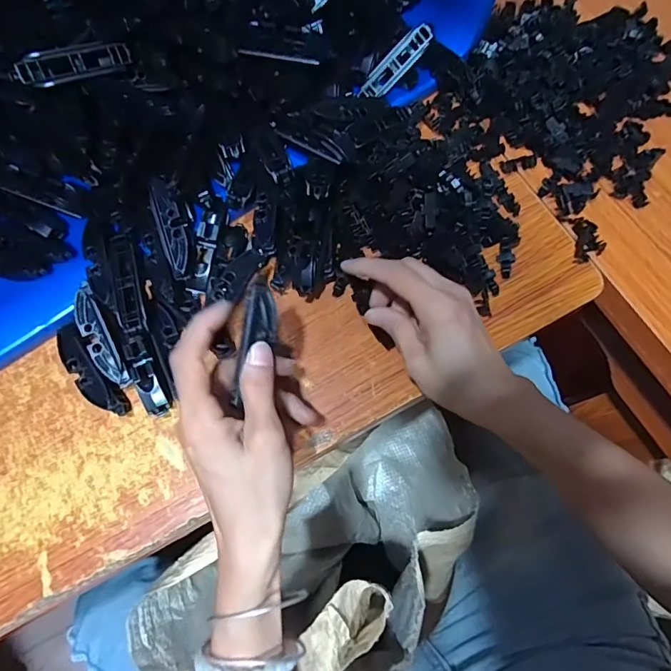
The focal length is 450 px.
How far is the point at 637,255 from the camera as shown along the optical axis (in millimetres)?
372

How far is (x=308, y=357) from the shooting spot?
0.337 metres

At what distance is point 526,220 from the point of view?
1.233ft

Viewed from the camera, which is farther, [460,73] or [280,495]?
[460,73]

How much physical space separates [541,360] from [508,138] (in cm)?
27.1

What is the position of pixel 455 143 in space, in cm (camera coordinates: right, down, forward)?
(10.4, -16.7, 38.9)

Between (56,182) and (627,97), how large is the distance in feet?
1.629

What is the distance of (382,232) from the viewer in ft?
1.145

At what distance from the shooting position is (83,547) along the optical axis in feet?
0.952

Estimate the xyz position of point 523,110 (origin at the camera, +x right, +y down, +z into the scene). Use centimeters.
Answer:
(16.5, -19.7, 39.1)

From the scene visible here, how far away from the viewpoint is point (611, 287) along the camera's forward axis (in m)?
0.364

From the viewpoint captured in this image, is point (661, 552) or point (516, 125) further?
point (516, 125)

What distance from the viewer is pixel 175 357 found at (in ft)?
0.777

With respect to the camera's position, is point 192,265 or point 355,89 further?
point 355,89

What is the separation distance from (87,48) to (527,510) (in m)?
0.518

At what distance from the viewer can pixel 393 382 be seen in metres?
0.330

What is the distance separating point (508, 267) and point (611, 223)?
0.111 metres

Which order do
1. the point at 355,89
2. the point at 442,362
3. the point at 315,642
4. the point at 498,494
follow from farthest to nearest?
the point at 498,494, the point at 355,89, the point at 315,642, the point at 442,362

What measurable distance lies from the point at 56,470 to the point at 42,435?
28mm

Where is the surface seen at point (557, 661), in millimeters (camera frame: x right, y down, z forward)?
(170, 250, 342)

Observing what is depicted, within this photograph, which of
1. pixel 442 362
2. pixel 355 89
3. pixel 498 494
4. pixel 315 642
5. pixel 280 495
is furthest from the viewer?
pixel 498 494

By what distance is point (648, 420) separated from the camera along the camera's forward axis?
16.86 inches

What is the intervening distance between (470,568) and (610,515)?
0.196 metres
